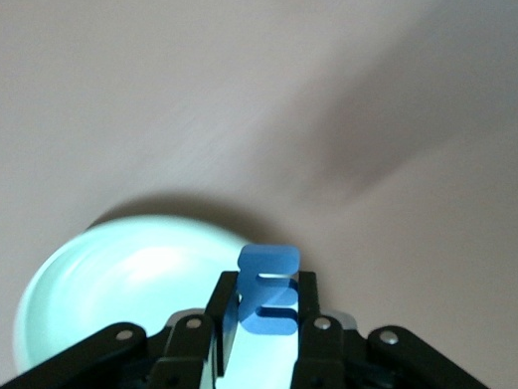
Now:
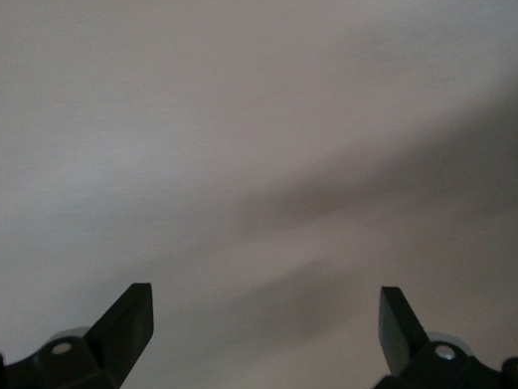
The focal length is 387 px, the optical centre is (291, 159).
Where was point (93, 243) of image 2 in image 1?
[478, 129]
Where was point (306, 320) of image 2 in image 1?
out of view
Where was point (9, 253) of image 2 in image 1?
[389, 169]
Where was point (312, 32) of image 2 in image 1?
out of view
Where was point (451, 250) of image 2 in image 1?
out of view
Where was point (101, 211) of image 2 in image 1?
[482, 92]
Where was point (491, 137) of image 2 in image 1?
out of view
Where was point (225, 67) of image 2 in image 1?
out of view
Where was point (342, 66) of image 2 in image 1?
out of view
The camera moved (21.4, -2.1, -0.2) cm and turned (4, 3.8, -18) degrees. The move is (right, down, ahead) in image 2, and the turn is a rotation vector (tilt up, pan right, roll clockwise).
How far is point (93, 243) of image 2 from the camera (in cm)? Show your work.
In image 1: (478, 129)
Lens distortion: small
Corrected for the turn = (478, 129) rotated by (-4, -3.8, 18) degrees = (444, 210)
Shift in x = 444 - 93 = 351 px
Pixels from centre = 444 - 291 = 153 px
Depth = (focal length × move right - pixels from centre × move ahead) / shift = (387 × 21.4 - 153 × (-0.2)) / 351 = (8281.8 - (-30.6)) / 351 = 8312.4 / 351 = 23.7 cm
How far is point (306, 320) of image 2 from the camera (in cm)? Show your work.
In image 1: out of view, so can't triangulate
Depth by eye ≈ 23.5 cm
